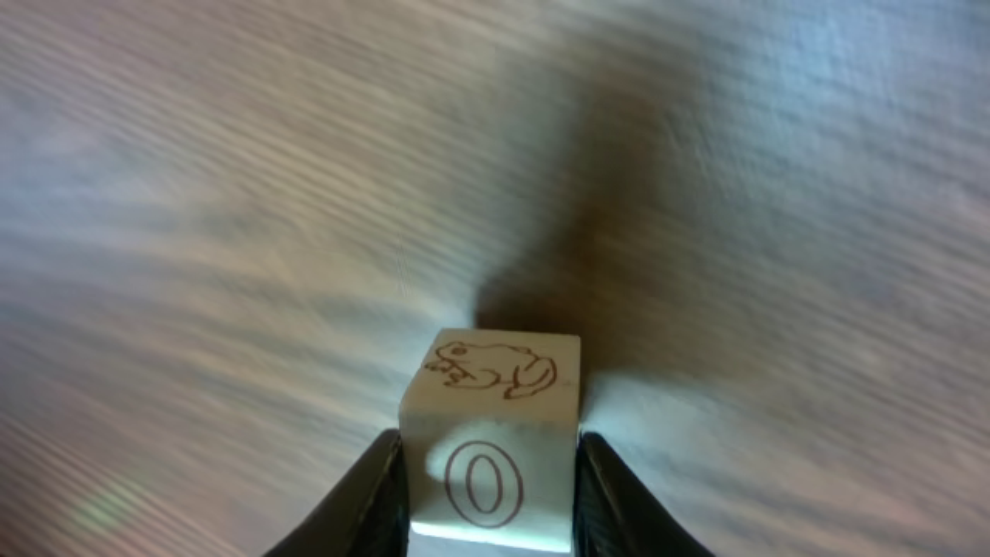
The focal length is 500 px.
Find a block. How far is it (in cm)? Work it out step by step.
Position in the image: (489, 401)
Endpoints: (401, 434), (576, 444)
Size in pixels = √((576 - 401)² + (444 - 434)²) = 175 px
Actual size ≈ 3.0 cm
Depth = focal length × actual size / size in pixels = 500 × 3.0 / 175 = 8.6 cm
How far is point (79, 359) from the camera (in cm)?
16.6
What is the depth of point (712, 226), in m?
0.10
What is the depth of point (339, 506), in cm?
6.5
